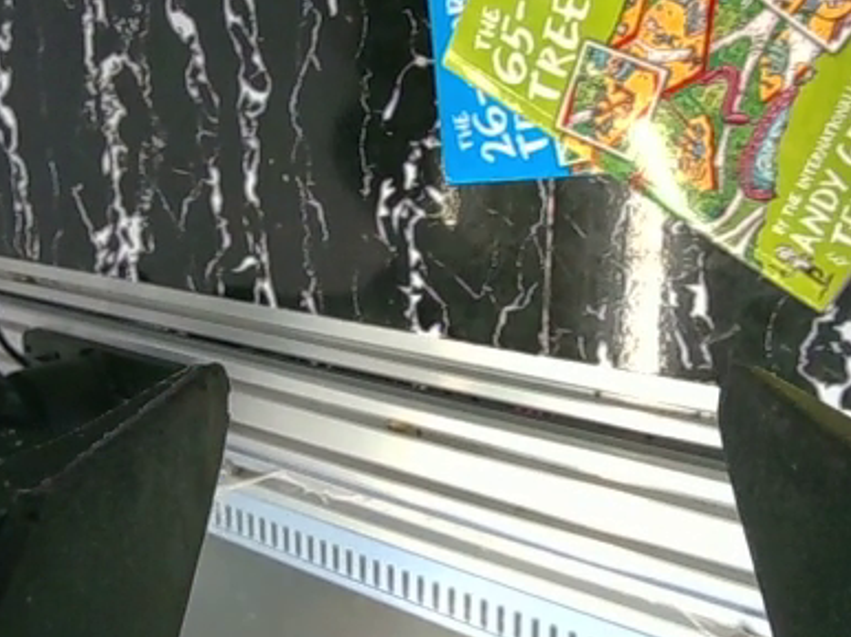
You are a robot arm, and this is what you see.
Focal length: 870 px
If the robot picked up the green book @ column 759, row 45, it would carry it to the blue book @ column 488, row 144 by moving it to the left in the frame.
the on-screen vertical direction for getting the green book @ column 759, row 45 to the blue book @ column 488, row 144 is down
